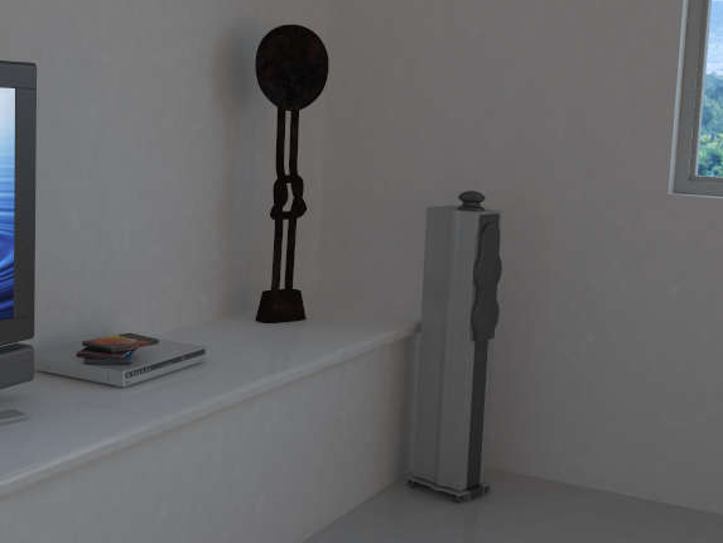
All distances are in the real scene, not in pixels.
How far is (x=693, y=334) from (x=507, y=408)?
32.3 inches

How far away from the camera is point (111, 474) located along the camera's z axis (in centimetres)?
286

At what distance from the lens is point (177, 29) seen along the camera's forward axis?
389cm

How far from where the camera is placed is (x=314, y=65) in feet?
13.9

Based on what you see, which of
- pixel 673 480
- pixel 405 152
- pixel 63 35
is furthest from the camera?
pixel 405 152

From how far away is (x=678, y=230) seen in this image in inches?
169

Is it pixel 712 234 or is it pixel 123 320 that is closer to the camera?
pixel 123 320

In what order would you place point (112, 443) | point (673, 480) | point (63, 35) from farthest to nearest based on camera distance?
point (673, 480) → point (63, 35) → point (112, 443)

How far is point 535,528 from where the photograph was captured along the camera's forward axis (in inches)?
161

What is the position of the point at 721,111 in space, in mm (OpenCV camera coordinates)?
(1366, -608, 4303)

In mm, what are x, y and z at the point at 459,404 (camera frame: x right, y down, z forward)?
(372, 504, 4278)

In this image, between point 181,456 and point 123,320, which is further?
point 123,320

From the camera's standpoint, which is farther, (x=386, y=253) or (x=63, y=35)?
(x=386, y=253)

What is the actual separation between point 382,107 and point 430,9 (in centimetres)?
46

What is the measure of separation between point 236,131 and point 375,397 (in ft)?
3.77

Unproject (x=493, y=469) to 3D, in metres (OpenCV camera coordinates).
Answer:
(0.55, 0.83, 4.74)

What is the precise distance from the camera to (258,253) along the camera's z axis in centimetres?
454

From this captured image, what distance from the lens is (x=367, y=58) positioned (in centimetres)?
479

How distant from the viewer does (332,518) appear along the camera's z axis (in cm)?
405

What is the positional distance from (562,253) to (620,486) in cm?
95

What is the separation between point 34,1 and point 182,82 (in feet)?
2.57

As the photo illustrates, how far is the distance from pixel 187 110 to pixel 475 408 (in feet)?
5.13

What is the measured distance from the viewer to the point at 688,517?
4.30 metres
